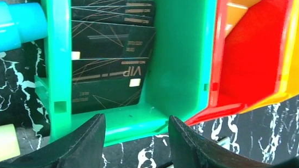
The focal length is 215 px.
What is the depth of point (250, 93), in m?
0.261
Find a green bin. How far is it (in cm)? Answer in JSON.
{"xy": [186, 70], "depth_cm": 17.9}
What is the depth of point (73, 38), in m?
0.161
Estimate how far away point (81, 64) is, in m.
0.173
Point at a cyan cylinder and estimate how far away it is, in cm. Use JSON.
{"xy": [1, 27], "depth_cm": 13.5}
